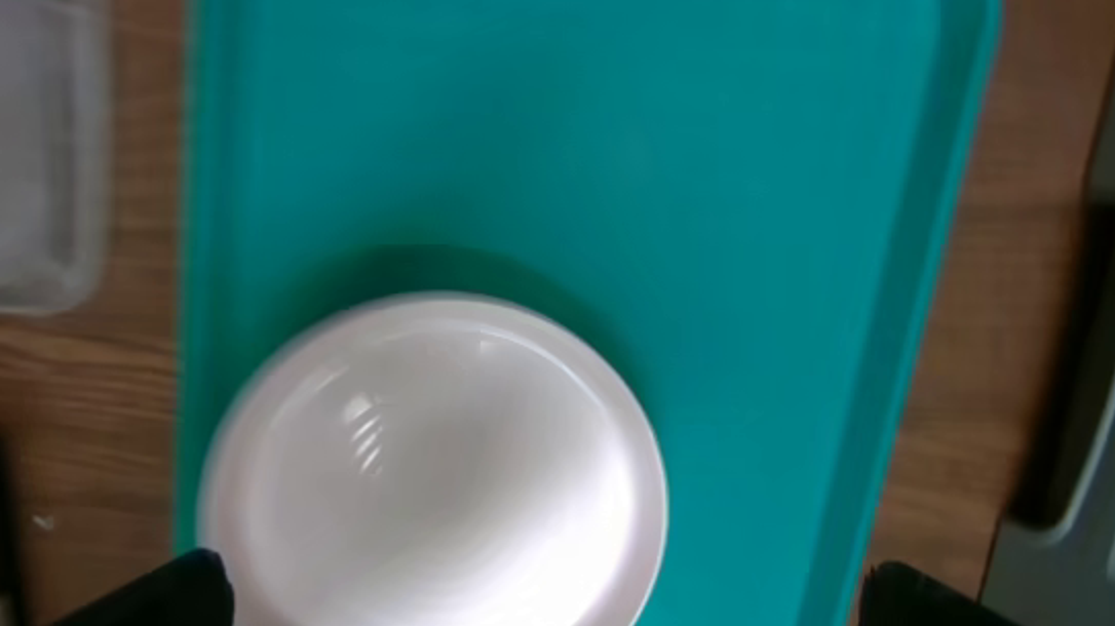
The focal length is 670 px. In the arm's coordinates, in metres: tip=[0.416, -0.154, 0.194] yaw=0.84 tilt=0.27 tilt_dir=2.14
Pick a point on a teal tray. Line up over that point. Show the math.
Teal tray: at (654, 157)
Where the gripper would land: (513, 347)
Offset right in the picture ≈ 0.059 m
Offset up in the picture ≈ 0.078 m
Picture right, in the arm's axes = (cos(yaw), sin(yaw)) = (cos(0.84), sin(0.84)) = (0.667, 0.745)
Picture up, in the arm's axes = (-sin(yaw), cos(yaw)) = (-0.745, 0.667)
Move = offset right × picture right + offset up × picture up = 0.059 × (0.667, 0.745) + 0.078 × (-0.745, 0.667) = (-0.019, 0.096) m
Target = tip + move = (0.416, -0.154) + (-0.019, 0.096) = (0.397, -0.058) m
Length of the move = √((-0.019)² + 0.096²) = 0.098 m
Lined up before moving (within 0.02 m)? 0.098 ≥ 0.02, so no
